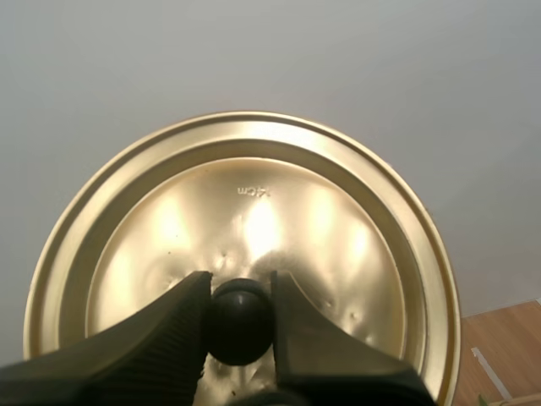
What's the distance from my viewpoint to the point at 384,70? Answer in a sentence.
=> It's 13.5 in away.
Tell me the distance from the viewpoint to the point at 301,65. Tell me briefly.
=> 12.9 in from the camera.
camera to the point at 510,232 distance pls
Tell me briefly.
=> 20.0 in.
How far away does the point at 358,39 sit from the point where this was shot? Tell me briefly.
=> About 12.7 in from the camera.
Depth of the point at 188,54 from the viewer? Tell me briefly.
=> Maybe 12.0 in.
Give me the depth of the point at 387,64. Answer in a sentence.
=> The depth is 13.4 in.
What depth would a depth sensor at the camera report for the point at 327,75? Answer in a sentence.
=> That's 13.2 in.
